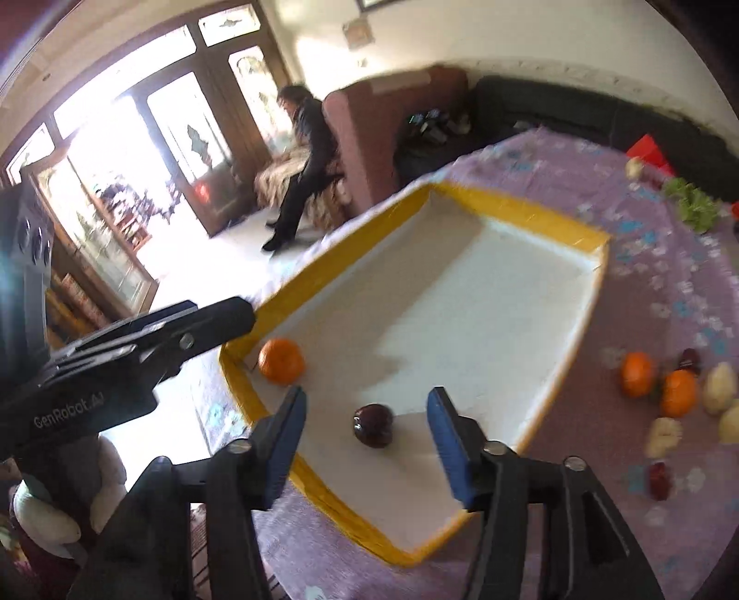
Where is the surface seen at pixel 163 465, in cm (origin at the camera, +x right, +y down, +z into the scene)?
(-6.2, 4.5, 6.2)

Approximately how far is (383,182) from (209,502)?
4.851 feet

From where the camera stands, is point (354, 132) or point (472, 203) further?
point (354, 132)

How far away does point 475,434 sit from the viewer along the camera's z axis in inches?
3.23

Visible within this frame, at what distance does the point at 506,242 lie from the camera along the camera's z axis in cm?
26.9

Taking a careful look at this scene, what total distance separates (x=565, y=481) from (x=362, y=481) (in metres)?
0.136

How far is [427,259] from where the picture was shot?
281mm

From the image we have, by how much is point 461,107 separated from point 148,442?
257.8 cm

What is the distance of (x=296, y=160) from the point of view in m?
2.079

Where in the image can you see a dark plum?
(373,425)

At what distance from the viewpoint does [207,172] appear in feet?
7.513

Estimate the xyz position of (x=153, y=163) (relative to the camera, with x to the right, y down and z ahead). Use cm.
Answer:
(-309.2, -227.6, 279.8)

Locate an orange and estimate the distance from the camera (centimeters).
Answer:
(282, 354), 21.5 centimeters

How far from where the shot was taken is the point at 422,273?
0.271 meters

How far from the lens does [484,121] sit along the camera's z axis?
1.171 metres

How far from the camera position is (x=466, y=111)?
122.8 centimetres

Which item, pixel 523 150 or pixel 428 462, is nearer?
pixel 428 462

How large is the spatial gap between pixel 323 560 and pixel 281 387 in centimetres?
14.2
